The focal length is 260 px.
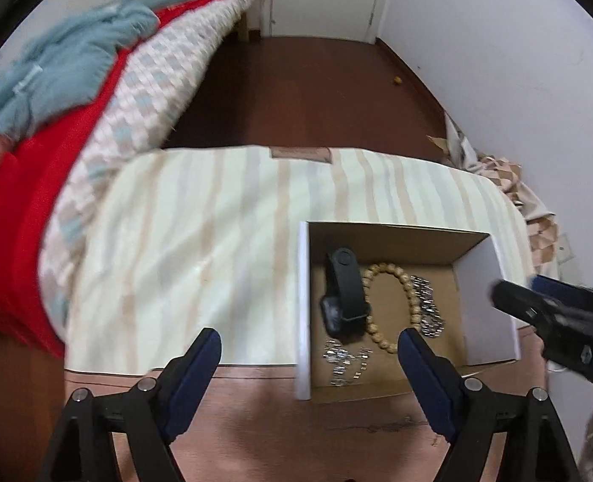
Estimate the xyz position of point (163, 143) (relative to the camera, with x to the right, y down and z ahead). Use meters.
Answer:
(-0.239, -0.178, 0.403)

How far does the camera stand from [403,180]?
11.92 inches

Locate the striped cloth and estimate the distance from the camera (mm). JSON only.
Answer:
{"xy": [204, 247], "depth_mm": 242}

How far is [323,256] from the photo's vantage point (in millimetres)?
227

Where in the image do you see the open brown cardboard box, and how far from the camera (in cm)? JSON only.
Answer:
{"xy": [486, 310], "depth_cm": 19.1}

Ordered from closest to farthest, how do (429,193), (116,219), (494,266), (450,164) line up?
(494,266)
(116,219)
(429,193)
(450,164)

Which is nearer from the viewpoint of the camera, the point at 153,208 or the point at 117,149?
the point at 153,208

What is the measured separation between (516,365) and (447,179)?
10.35 inches

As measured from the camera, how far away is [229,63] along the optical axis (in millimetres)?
1331

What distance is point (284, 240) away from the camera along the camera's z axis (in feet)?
0.814

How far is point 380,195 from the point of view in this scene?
28.8 cm

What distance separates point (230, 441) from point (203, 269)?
15.7 cm

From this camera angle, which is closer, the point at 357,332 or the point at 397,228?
the point at 397,228

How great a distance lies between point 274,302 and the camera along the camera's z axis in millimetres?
224

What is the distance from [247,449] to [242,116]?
117.0 cm

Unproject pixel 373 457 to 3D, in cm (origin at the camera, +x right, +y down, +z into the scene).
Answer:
(6.6, 18.9, 16.2)

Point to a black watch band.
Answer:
(345, 284)

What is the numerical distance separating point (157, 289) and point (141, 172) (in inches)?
6.37

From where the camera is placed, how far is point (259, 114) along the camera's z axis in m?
1.062

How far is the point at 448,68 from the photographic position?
0.969m
